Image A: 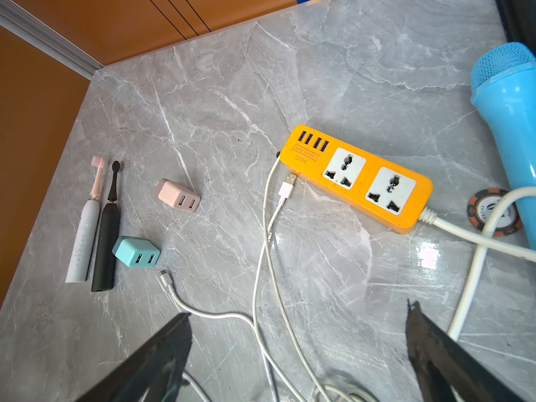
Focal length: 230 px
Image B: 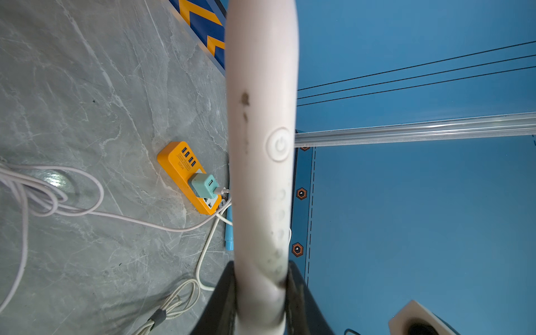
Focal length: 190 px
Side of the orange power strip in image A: right.
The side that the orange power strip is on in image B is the left.
